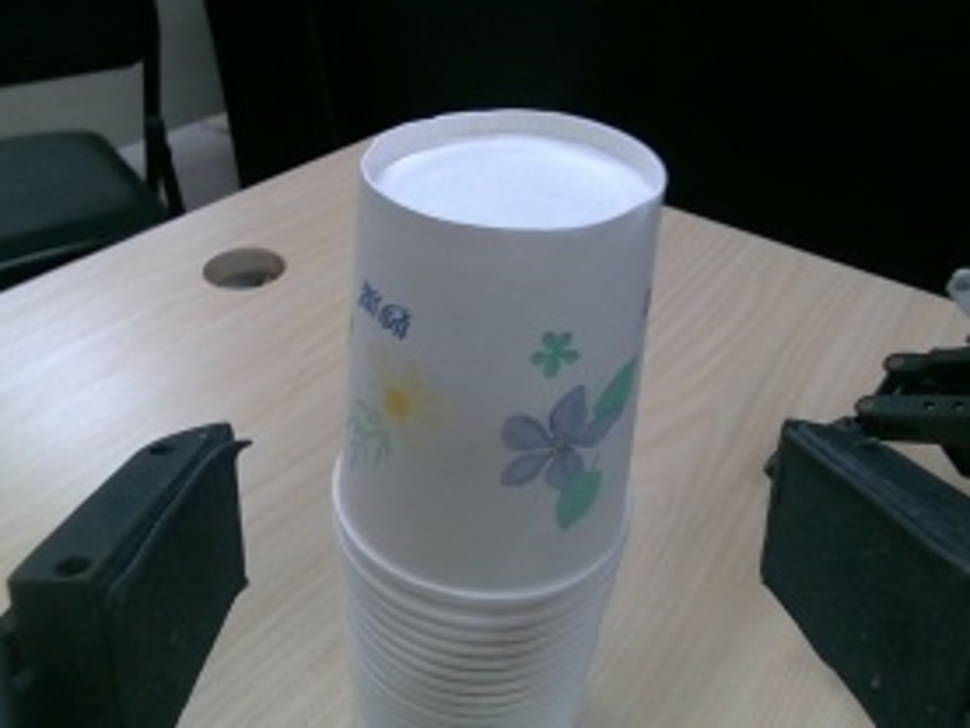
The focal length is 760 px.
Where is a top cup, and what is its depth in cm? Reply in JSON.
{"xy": [509, 197], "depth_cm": 13.2}
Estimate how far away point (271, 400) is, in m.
0.37
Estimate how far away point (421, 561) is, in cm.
16.3
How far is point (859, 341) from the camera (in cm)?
41.6
